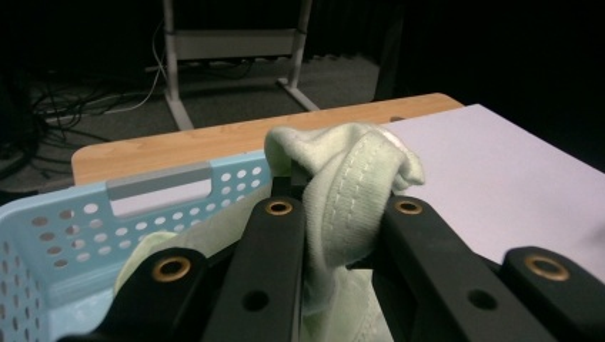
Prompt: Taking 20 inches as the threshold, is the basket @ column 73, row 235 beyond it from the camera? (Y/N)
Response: N

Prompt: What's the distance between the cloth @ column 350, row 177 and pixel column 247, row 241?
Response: Measured in 3D, the distance from the cloth @ column 350, row 177 to pixel column 247, row 241 is 1.2 inches.

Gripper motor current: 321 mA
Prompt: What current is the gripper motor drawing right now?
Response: The gripper motor is drawing 321 mA.

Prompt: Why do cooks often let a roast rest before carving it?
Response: Resting lets the juices settle back through the meat, so less runs out when it is cut.

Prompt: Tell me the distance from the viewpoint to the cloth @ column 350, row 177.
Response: The camera sees the cloth @ column 350, row 177 at a depth of 3.2 inches.

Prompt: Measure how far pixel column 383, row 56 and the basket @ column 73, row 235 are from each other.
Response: Between pixel column 383, row 56 and the basket @ column 73, row 235, the distance is 69.5 inches.

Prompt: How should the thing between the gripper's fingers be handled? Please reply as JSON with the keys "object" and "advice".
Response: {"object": "cloth", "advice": "Keep a firm pinch on the bunched fabric and lift it slowly so it doesn't snag on anything."}

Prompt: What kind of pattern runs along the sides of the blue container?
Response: Rows of round holes

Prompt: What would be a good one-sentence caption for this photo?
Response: A robot gripper holds up a pale green cloth beside a light blue plastic basket on a table.

